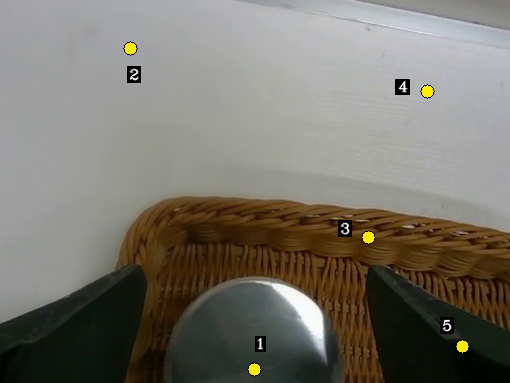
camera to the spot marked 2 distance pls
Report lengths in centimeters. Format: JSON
{"answer_cm": 34.0}
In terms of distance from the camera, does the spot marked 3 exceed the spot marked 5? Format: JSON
{"answer": true}
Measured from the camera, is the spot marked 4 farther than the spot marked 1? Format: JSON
{"answer": true}
